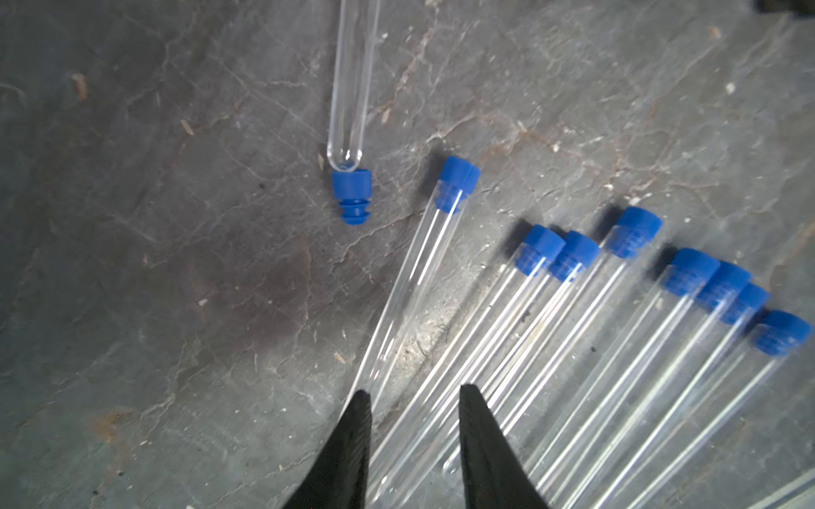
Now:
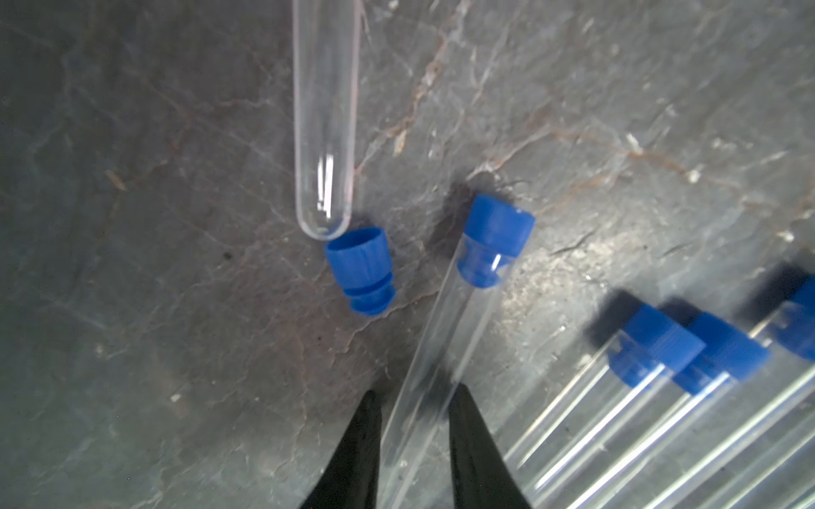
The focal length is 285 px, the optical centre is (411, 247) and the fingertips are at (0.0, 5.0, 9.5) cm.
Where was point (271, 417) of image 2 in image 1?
[279, 318]
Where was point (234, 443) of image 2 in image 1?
[246, 343]
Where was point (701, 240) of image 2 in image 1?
[564, 188]
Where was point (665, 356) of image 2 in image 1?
[545, 250]
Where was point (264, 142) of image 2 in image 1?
[298, 109]
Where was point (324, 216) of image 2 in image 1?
[345, 156]
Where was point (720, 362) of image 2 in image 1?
[576, 256]
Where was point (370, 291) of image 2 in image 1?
[364, 205]
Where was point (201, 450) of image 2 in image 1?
[217, 351]
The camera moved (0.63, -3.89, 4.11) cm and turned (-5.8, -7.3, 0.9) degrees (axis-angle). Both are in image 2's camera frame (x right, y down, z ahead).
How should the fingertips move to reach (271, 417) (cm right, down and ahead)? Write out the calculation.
Same point in image 1: (279, 318)
Lens distortion: small
Without the rotation = (279, 318) rotated by (5.8, 7.3, -0.9) degrees = (324, 287)
Shift in y = 287 - 417 = -130 px
Pixels from centre = 287 - 247 = 40 px
Depth = (focal length * move down - pixels from centre * move ahead) / shift = (285 * (-3.89) - 40 * 4.11) / (-130) = (-1108.65 - 164.4) / (-130) = -1273.05 / (-130) = 9.8 cm
Right of the camera: about -4.8 cm
Down from the camera: about 5.5 cm
From the fingertips = (right, down, depth) - fingertips = (-4.8, 5.5, 9.8) - (0.0, 5.0, 9.5) = (-4.8, 0.5, 0.3) cm
Between the fingers? maybe
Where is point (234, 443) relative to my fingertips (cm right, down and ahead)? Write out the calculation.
Same point in image 1: (246, 343)
Lens distortion: small
Without the rotation = (246, 343) rotated by (5.8, 7.3, -0.9) degrees = (296, 309)
Shift in y = 309 - 443 = -134 px
Pixels from centre = 309 - 247 = 62 px
Depth = (focal length * move down - pixels from centre * move ahead) / shift = (285 * (-3.89) - 62 * 4.11) / (-134) = (-1108.65 - 254.82) / (-134) = -1363.47 / (-134) = 10.2 cm
Right of the camera: about -6.4 cm
Down from the camera: about 6.6 cm
From the fingertips = (right, down, depth) - fingertips = (-6.4, 6.6, 10.2) - (0.0, 5.0, 9.5) = (-6.4, 1.6, 0.7) cm
Between the fingers? no
